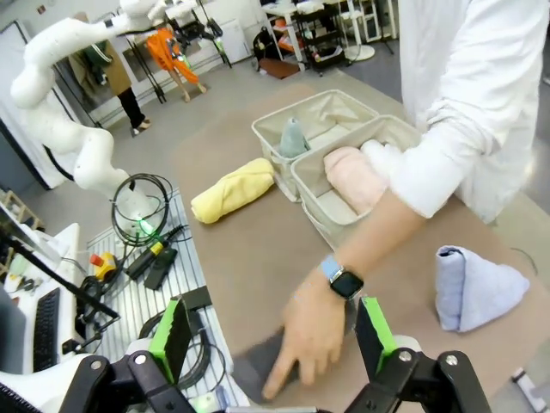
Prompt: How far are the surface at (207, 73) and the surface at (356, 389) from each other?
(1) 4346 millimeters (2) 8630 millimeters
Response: 1

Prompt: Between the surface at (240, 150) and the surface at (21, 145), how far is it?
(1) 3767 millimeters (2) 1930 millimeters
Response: 1

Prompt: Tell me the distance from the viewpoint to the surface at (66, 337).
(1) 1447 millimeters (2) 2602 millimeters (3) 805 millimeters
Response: 3

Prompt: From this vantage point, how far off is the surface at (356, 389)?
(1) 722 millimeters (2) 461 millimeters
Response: 2

